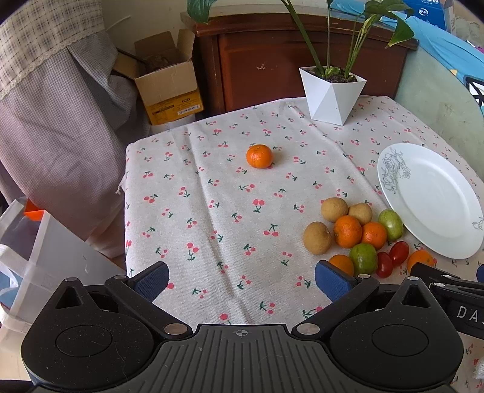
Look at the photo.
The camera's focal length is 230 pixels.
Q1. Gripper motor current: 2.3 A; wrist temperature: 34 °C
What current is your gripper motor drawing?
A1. My gripper motor is drawing 2.3 A.

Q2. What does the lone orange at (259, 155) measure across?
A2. around 34 mm

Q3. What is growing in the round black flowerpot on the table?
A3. The pot is actually white and angular, and it holds a plant with long green leaves.

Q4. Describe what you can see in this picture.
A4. Black gripper fingers with blue tips reach over a table with a red-patterned white cloth, which holds a group of fruits and vegetables, a white plate and a potted plant, with a cardboard box and a wooden cabinet behind it.

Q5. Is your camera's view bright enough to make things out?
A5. Yes, the scene is well lit and things are easy to make out.

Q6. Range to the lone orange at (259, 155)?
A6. around 261 mm

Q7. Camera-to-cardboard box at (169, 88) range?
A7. around 397 mm

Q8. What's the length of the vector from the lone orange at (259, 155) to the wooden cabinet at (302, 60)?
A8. around 216 mm

